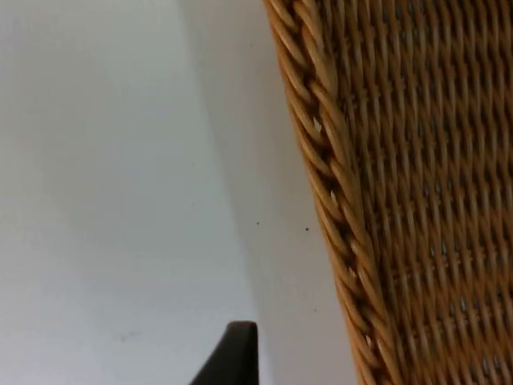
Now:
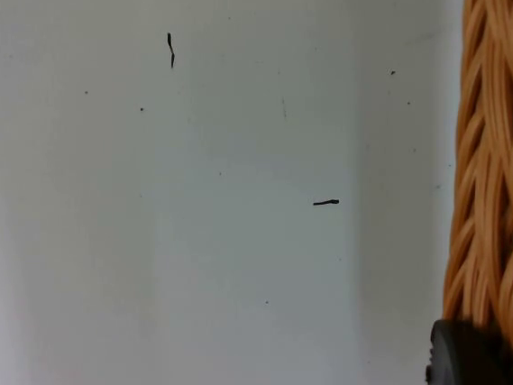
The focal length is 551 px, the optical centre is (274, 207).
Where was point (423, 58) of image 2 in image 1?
out of view
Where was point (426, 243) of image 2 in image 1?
out of view
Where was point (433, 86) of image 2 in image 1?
out of view
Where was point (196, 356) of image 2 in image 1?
out of view
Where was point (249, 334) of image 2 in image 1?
out of view
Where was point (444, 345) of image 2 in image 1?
on the gripper
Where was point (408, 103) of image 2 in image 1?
out of view
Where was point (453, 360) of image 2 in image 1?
on the gripper
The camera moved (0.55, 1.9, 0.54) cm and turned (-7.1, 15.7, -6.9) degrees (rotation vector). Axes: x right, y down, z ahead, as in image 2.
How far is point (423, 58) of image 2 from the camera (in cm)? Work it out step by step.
Same point in image 1: out of view, so can't triangulate
Depth by eye ≈ 27.7 cm
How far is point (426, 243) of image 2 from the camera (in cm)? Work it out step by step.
Same point in image 1: out of view, so can't triangulate
Depth by eye ≈ 29.7 cm
